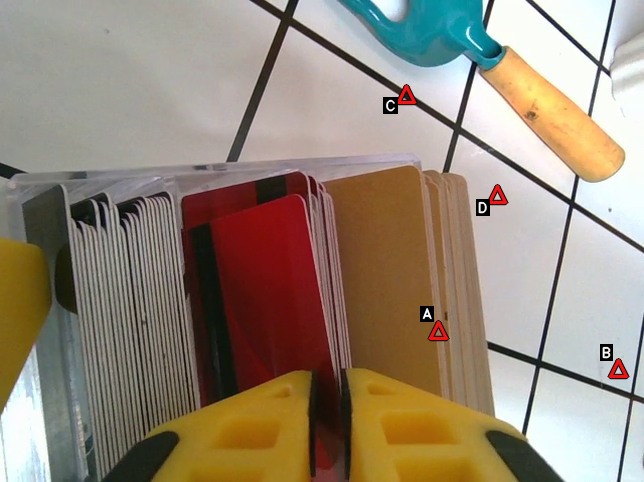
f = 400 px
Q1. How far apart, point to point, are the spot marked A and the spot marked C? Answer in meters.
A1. 0.13 m.

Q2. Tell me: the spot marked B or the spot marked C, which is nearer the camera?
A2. The spot marked C.

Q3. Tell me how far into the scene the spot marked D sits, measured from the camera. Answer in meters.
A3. 0.22 m.

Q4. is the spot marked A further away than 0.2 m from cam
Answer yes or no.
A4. No.

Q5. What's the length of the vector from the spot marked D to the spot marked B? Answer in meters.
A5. 0.16 m.

